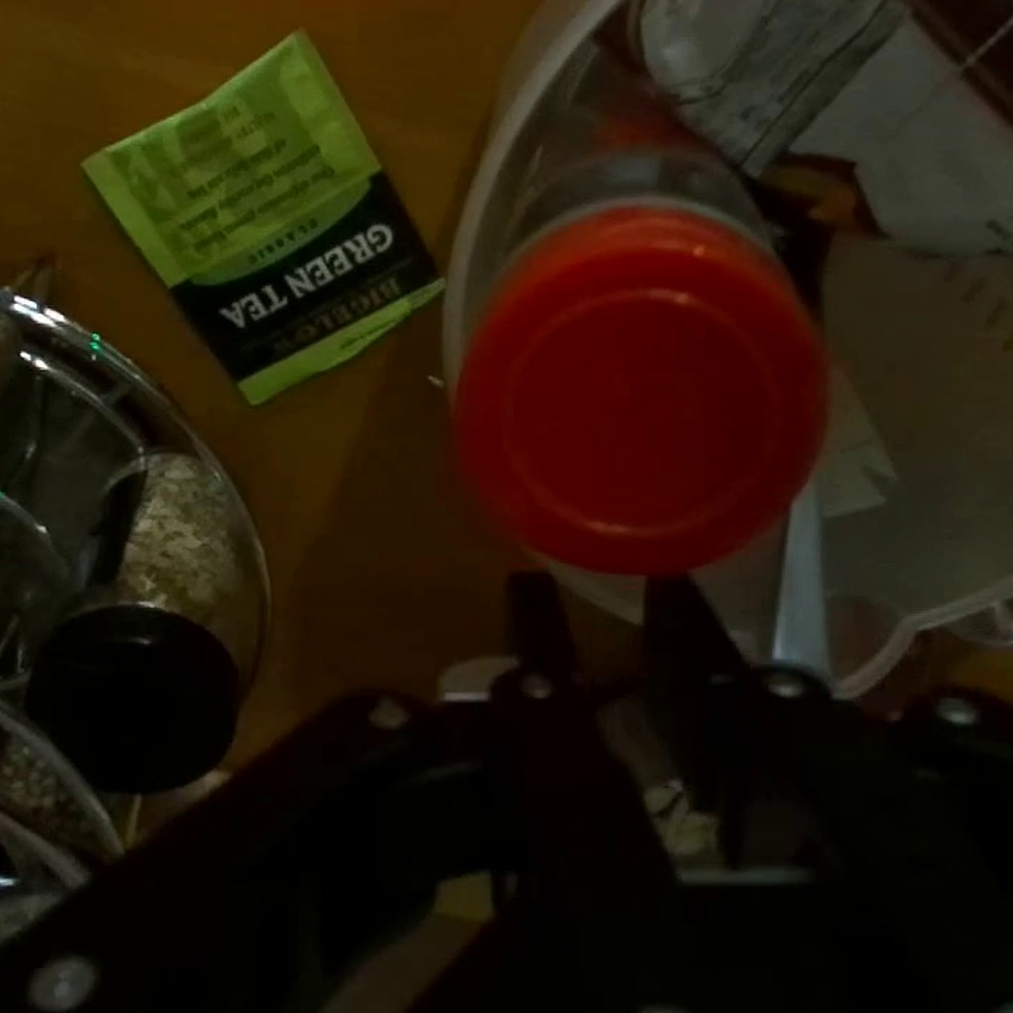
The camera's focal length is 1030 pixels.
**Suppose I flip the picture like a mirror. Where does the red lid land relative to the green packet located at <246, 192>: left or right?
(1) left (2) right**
1

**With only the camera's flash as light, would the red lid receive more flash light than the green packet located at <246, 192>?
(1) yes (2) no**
1

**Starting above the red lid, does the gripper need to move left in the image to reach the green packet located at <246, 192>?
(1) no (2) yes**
2

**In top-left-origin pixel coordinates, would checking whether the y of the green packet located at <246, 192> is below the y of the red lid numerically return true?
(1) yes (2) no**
1

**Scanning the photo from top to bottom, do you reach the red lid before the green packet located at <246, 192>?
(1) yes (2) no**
2

